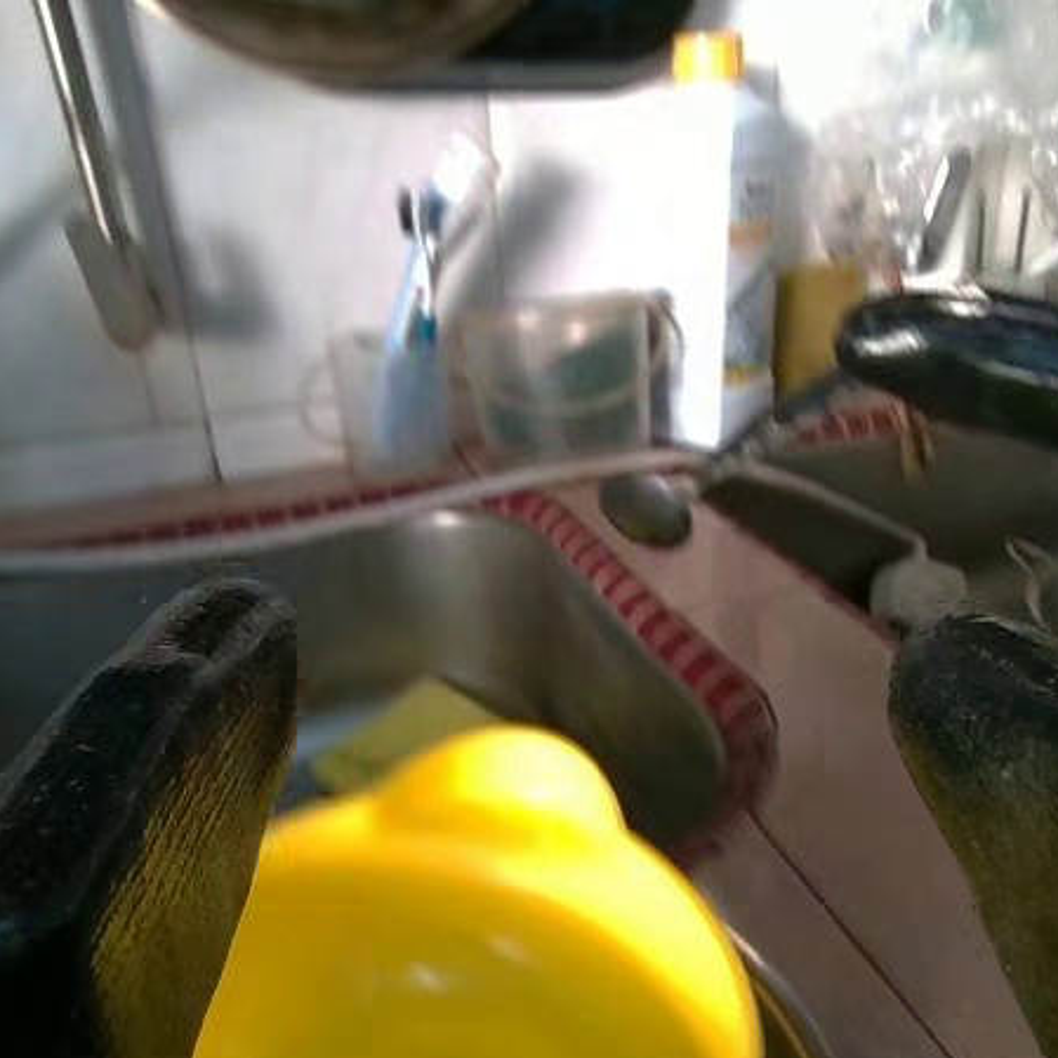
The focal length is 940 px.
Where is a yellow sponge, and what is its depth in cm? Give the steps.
Pixel: (432, 712)
Endpoints: (314, 771), (467, 698)
Size in pixels = sqrt((467 - 314)**2 + (771 - 698)**2) = 170 px
True size ~ 9.9 cm
Depth = focal length * true size / size in pixels = 940 * 9.9 / 170 = 54.7 cm
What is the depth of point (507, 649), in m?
0.56
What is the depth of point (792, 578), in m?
0.43
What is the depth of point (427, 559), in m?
0.56
